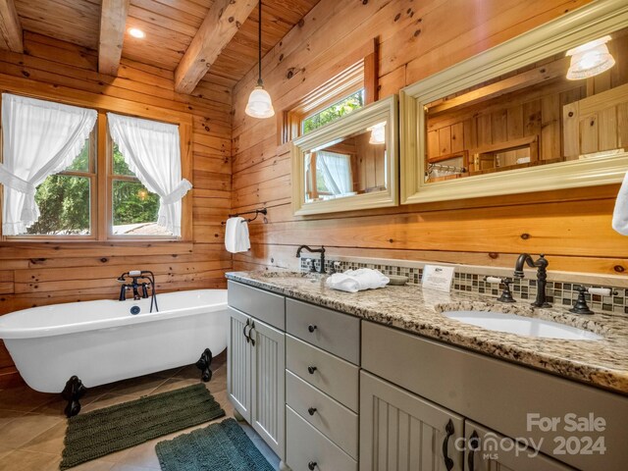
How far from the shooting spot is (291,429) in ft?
4.73

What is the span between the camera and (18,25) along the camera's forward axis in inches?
94.7

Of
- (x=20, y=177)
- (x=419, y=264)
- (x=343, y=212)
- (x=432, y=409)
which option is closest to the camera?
(x=432, y=409)

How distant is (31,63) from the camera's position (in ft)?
8.71

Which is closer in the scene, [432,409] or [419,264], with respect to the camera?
[432,409]

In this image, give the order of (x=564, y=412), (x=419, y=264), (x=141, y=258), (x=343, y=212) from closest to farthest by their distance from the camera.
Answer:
(x=564, y=412) → (x=419, y=264) → (x=343, y=212) → (x=141, y=258)

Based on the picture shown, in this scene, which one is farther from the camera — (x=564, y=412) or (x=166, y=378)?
(x=166, y=378)

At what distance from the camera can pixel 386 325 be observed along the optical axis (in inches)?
39.3

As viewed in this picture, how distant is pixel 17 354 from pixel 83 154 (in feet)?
5.97

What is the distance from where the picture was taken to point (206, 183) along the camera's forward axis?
11.4 ft

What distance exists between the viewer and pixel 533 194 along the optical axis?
1.19 metres

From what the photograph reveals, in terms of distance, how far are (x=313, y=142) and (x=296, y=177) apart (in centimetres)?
30

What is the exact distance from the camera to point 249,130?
3238 millimetres

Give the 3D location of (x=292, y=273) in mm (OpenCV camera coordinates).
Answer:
(-147, 264, 2203)

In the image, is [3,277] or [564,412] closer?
[564,412]

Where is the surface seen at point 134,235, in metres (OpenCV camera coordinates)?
(-1.75, 0.00, 3.08)

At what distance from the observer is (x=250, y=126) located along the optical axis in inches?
127

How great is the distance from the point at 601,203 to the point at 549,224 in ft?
0.52

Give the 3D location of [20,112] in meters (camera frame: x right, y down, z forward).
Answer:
(-2.41, -1.01, 2.59)

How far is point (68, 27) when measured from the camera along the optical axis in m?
2.58

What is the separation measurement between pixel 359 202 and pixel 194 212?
220 cm

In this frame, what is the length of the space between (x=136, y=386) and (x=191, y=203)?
69.3 inches

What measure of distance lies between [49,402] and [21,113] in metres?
2.28
